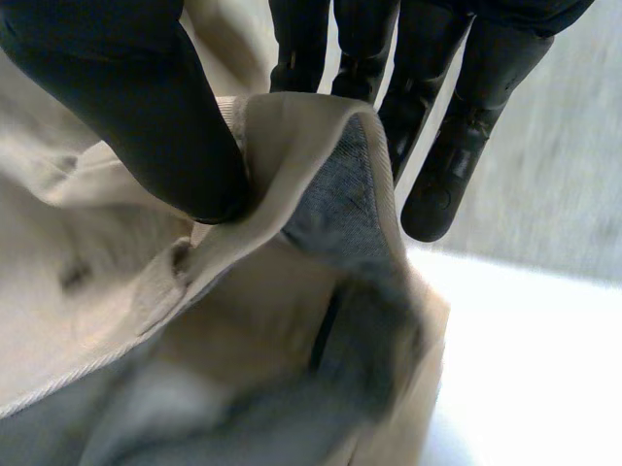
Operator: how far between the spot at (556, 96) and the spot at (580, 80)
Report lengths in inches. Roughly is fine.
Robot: It's about 1 in.
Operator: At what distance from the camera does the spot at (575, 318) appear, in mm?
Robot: It's 377 mm away.
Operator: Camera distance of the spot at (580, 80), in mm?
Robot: 462 mm.
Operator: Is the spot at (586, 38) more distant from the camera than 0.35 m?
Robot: Yep
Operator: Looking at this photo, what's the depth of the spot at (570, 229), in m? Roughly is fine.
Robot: Depth: 0.49 m.
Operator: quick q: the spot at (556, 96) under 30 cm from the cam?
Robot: Nope
